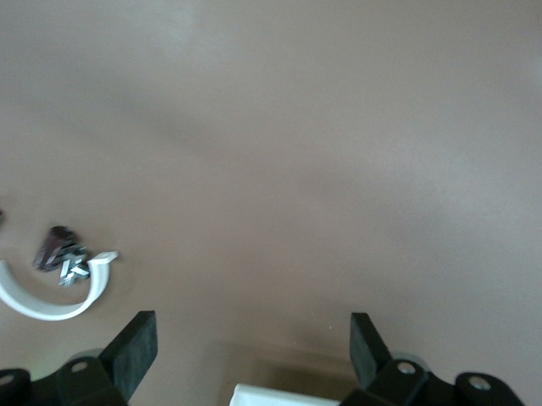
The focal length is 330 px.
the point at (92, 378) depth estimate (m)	0.101
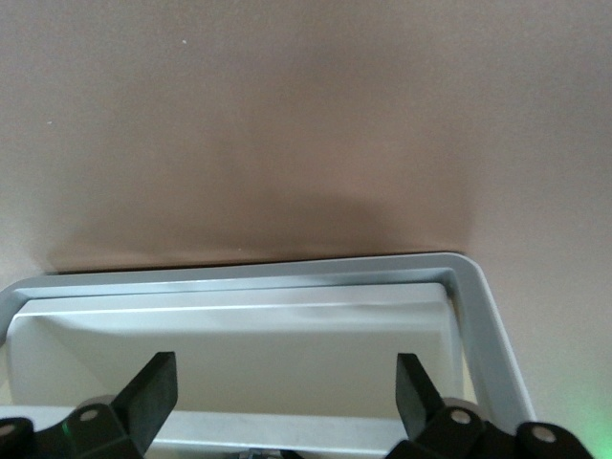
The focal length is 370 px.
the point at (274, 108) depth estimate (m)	0.151
